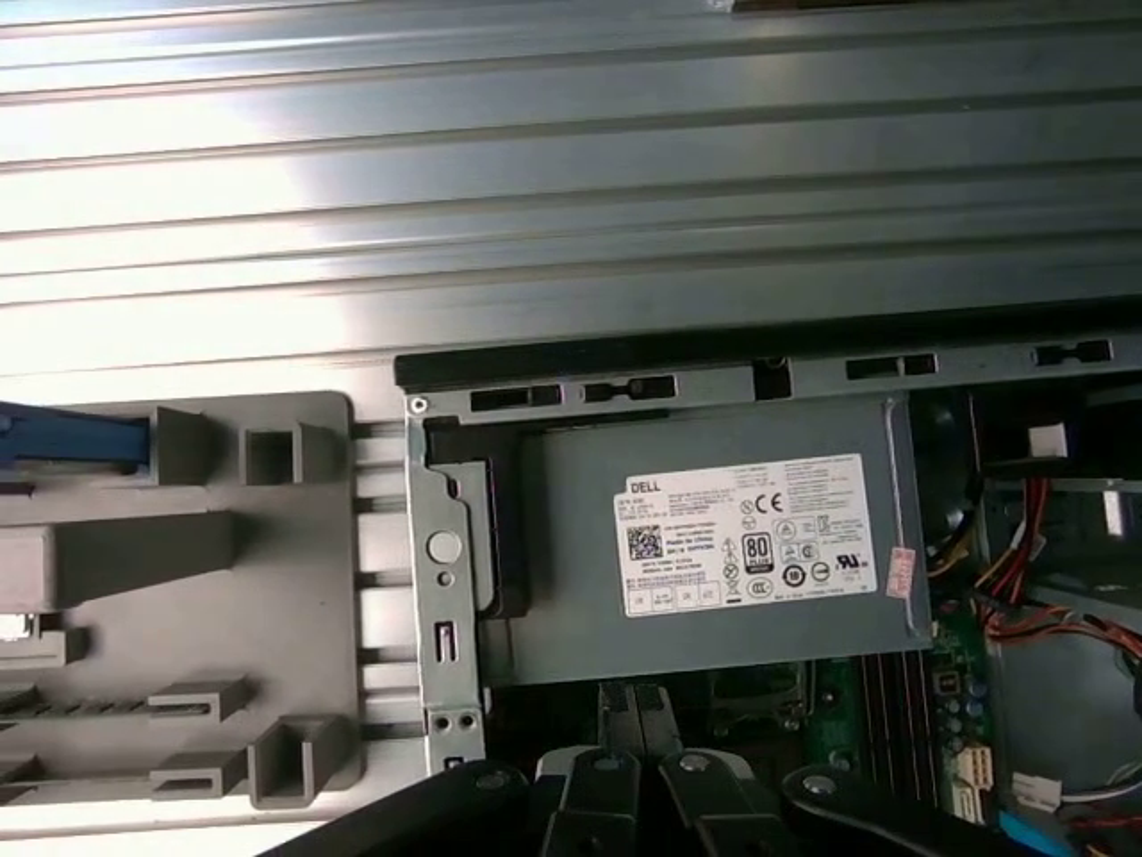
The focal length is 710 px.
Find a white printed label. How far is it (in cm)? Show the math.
Pixel: (752, 534)
Opposite edges: (620, 549), (868, 522)
Size in pixels = sqrt((868 - 620)^2 + (549 - 522)^2) = 249 px
Real size: about 7.7 cm
Distance = focal length * real size / size in pixels = 710 * 7.7 / 249 = 22.0 cm
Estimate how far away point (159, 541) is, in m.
0.299
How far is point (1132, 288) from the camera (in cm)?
37.5
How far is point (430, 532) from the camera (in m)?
0.202
